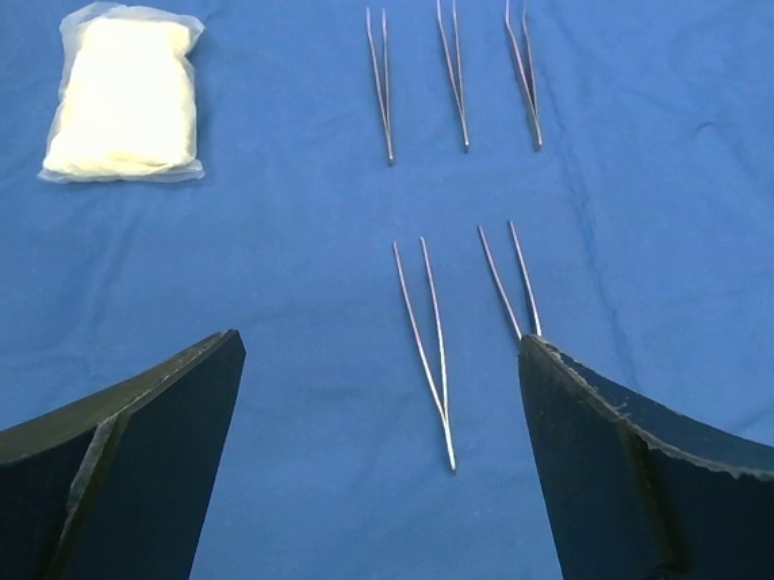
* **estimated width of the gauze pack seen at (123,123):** 7.8 cm.
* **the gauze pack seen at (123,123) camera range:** 30.4 cm.
